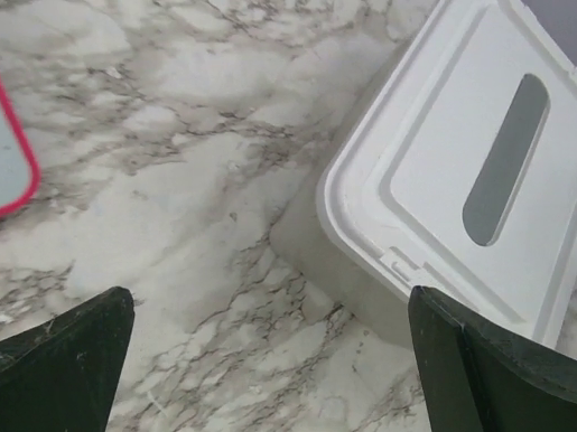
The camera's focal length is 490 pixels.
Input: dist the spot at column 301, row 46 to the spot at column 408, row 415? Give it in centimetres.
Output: I get 37.6 centimetres.
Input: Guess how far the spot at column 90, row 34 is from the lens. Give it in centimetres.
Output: Looks like 39.6 centimetres.
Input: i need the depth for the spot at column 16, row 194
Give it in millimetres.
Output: Looks like 308 millimetres.
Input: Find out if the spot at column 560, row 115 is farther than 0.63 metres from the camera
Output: No.
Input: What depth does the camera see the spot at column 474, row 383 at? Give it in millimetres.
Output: Looks like 98 millimetres.
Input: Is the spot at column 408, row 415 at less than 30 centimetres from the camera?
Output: No.
